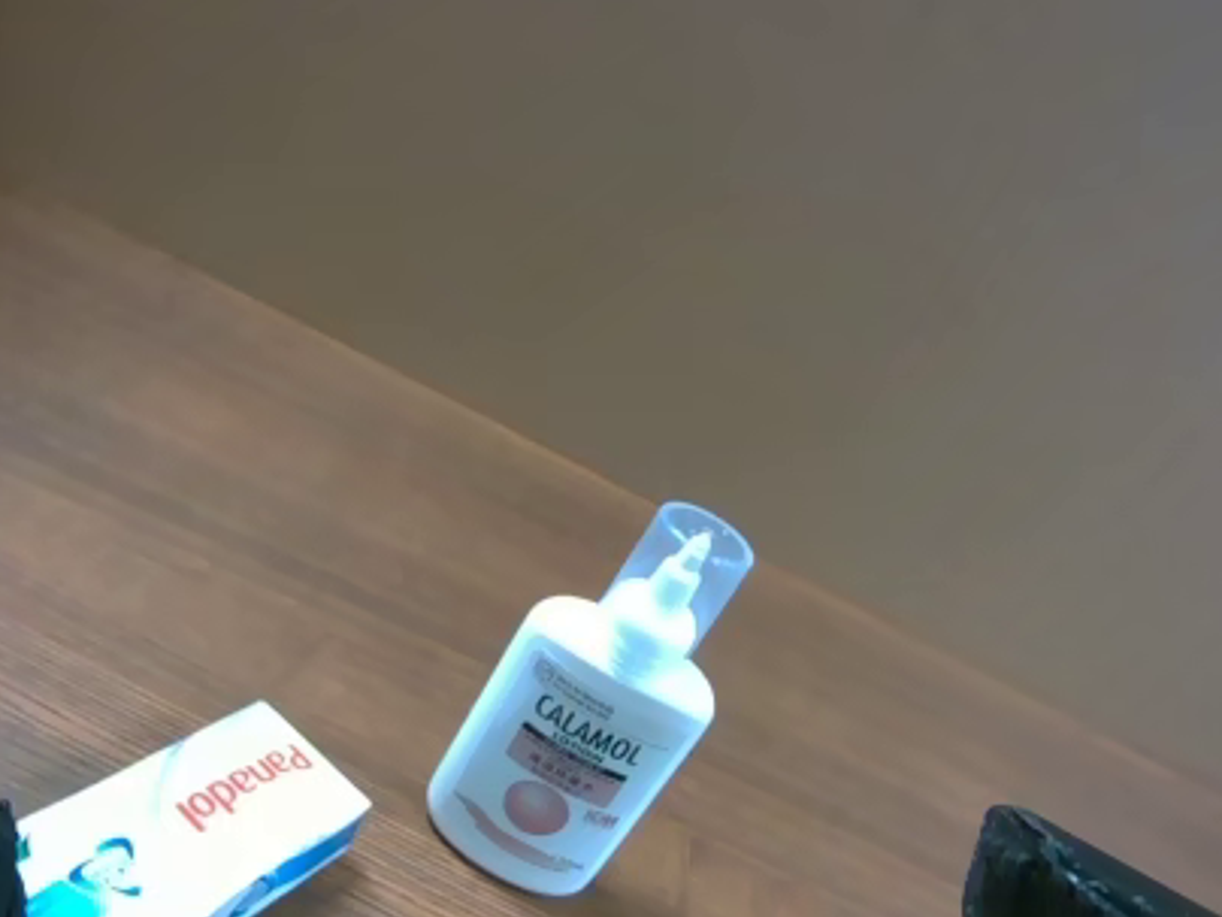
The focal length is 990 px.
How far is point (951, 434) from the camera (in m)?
0.575
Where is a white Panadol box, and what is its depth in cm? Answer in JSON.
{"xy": [182, 857], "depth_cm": 24.5}
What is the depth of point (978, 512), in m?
0.592
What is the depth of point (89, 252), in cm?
58.6
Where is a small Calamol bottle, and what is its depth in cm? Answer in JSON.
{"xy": [591, 730], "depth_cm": 28.7}
